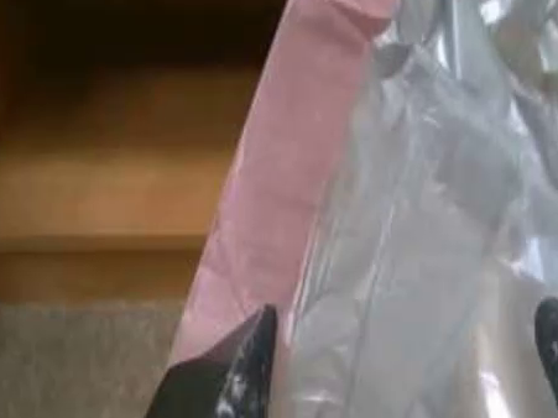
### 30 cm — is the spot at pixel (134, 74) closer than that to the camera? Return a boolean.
False

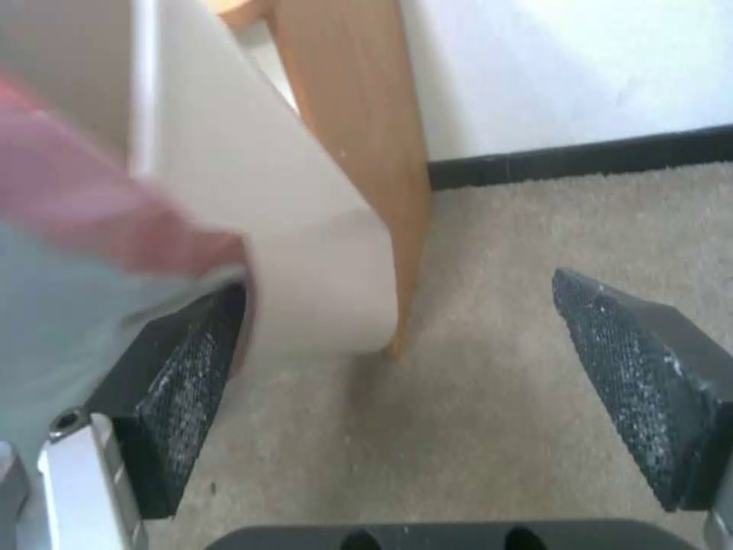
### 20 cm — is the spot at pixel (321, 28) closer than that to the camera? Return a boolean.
False

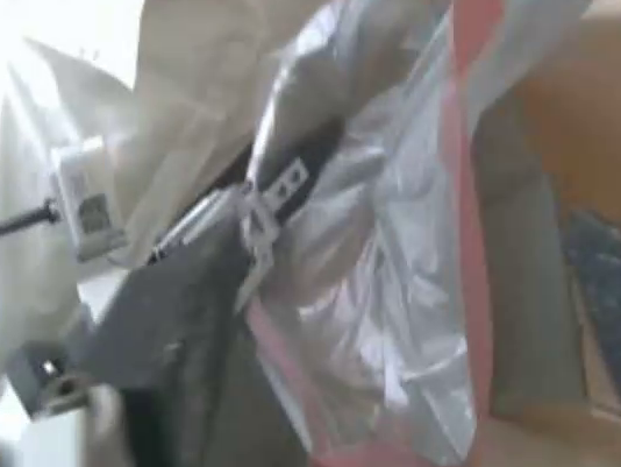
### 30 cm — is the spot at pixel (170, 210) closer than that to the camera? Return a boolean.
False

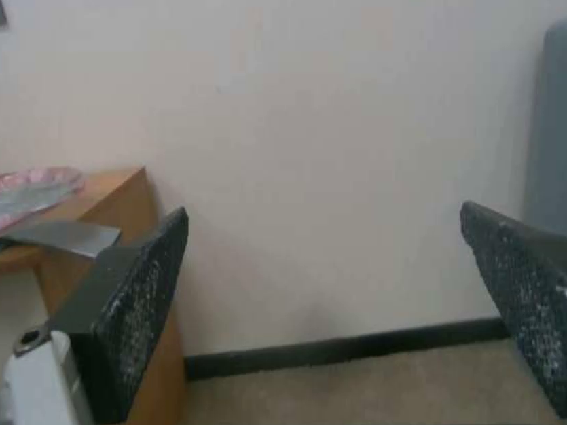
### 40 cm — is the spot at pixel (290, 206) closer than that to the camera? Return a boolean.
False

